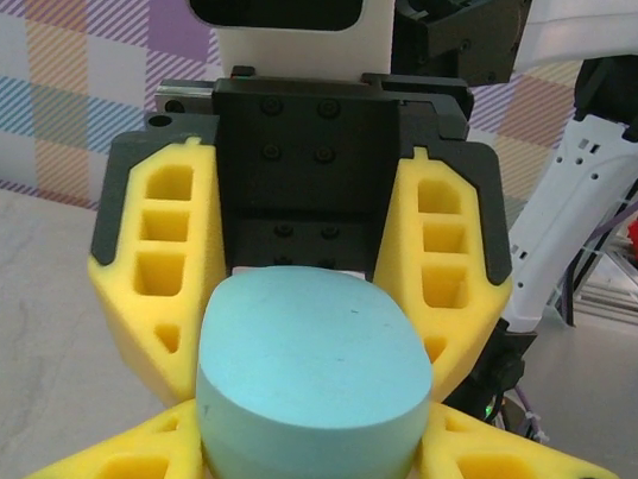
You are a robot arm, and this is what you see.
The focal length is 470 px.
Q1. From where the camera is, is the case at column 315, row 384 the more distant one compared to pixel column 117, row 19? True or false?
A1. False

